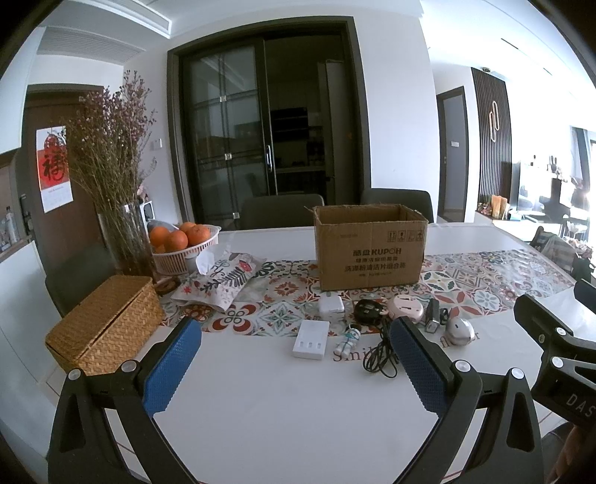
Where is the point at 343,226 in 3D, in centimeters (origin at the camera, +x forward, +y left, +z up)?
(41.9, -8.9, 5.0)

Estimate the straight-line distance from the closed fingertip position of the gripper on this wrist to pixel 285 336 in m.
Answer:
0.27

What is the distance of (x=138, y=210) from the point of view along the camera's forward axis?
1.542ft

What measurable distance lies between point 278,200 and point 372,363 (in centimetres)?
79.1

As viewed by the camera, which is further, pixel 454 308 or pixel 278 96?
pixel 278 96

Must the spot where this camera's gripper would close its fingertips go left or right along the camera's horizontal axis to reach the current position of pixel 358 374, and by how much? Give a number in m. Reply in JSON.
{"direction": "right", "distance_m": 0.090}

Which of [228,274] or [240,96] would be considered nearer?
[228,274]

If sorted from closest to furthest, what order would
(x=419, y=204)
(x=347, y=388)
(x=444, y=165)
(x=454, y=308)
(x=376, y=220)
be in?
1. (x=347, y=388)
2. (x=454, y=308)
3. (x=376, y=220)
4. (x=419, y=204)
5. (x=444, y=165)

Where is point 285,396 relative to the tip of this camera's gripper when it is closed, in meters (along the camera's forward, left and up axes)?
(0.136, 0.014, -0.160)

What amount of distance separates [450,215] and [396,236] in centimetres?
368.7

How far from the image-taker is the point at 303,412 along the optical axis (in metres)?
0.24

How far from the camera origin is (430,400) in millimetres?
61

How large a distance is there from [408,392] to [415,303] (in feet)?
0.55

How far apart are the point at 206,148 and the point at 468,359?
2028 millimetres

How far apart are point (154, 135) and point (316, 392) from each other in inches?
84.05

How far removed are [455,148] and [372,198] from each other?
315.7 cm

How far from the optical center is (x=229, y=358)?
33.3 centimetres

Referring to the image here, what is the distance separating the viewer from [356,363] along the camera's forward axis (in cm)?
30.7

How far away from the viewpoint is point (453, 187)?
301.2 cm

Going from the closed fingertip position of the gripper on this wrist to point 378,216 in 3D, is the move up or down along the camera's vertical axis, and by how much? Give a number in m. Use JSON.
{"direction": "up", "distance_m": 0.126}

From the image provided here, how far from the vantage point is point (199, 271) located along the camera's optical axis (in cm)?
44.7

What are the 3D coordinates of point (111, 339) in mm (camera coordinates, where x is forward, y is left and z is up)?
(267, 304, -143)

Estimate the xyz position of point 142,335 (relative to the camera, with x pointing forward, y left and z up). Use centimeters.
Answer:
(34.8, 29.4, -15.8)

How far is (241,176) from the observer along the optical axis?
175.9 cm

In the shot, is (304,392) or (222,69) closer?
(304,392)

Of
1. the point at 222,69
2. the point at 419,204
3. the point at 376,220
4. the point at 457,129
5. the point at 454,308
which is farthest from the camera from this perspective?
the point at 457,129

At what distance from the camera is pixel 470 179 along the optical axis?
229.2cm
